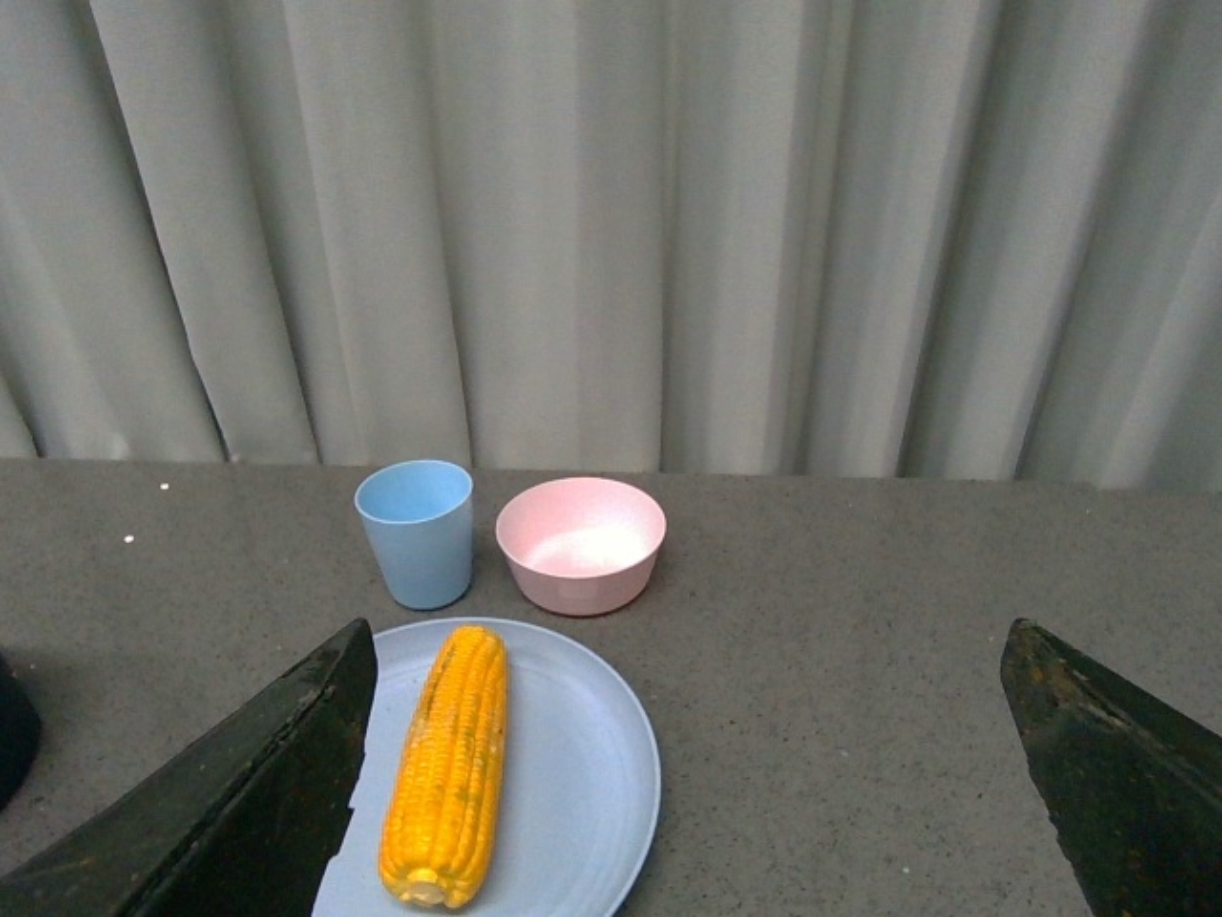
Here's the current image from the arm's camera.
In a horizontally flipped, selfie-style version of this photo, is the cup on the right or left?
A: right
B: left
A

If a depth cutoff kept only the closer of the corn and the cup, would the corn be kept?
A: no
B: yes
B

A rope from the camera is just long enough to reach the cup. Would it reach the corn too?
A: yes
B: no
A

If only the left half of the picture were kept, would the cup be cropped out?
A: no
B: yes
A

